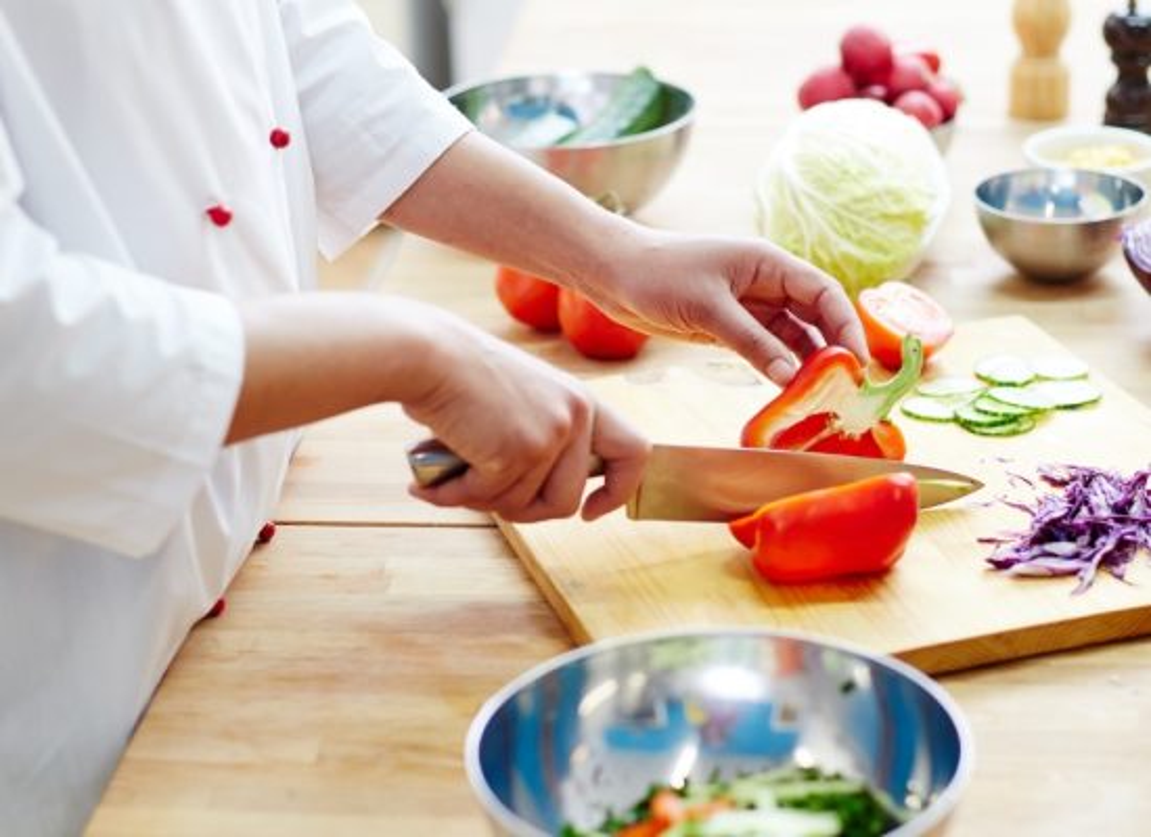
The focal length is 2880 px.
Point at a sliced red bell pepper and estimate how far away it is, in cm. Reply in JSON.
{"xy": [831, 530], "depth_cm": 160.1}
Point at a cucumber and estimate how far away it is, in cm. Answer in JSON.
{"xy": [624, 111], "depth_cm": 218.9}
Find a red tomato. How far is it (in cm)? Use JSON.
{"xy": [900, 321], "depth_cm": 188.2}
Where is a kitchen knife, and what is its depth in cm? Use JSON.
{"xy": [727, 478], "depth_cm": 164.6}
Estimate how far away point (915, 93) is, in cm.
218.3
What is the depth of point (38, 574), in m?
1.533
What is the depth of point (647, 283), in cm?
174.1
